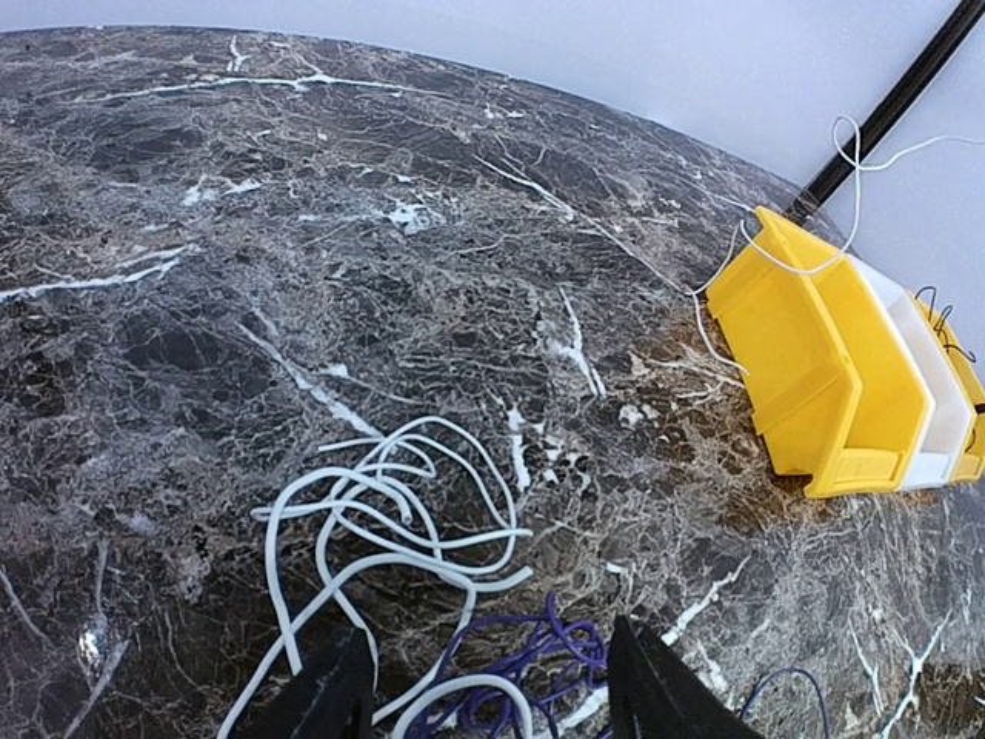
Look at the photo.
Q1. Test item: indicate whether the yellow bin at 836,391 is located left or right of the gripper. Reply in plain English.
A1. Relative to the end effector, the yellow bin at 836,391 falls on the right.

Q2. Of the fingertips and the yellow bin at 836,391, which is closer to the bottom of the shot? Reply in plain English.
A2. The fingertips are closer to the bottom edge than the yellow bin at 836,391.

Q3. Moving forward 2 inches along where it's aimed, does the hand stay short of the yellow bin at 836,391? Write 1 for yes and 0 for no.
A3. 1

